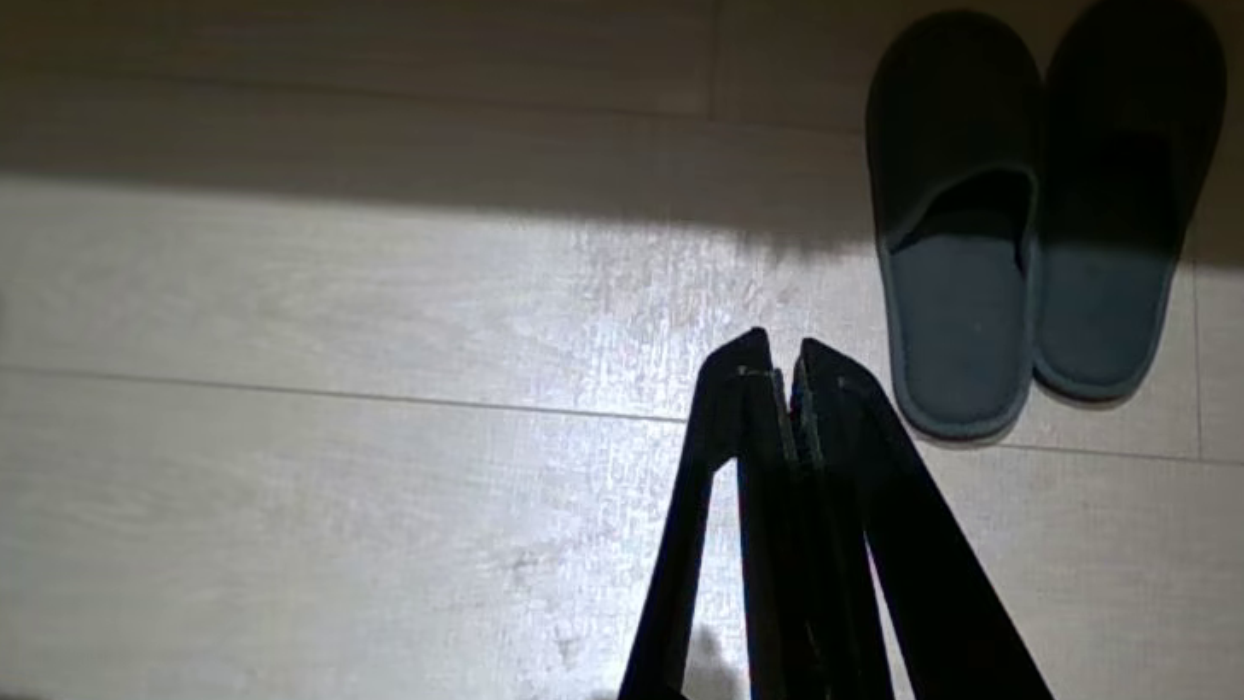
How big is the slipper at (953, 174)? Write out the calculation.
True span: about 27.0 cm
Endpoints: (953, 12), (953, 439)
Span in pixels = 439 - 12 = 427 px
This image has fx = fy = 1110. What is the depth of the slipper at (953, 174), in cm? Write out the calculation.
Distance = focal length * true span / span in pixels = 1110 * 27.0 / 427 = 70.2 cm
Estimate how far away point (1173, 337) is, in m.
0.671
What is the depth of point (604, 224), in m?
0.678
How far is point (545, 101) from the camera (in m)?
0.695
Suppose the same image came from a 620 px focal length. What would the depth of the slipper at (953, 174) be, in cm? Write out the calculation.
Distance = focal length * true span / span in pixels = 620 * 27.0 / 427 = 39.2 cm
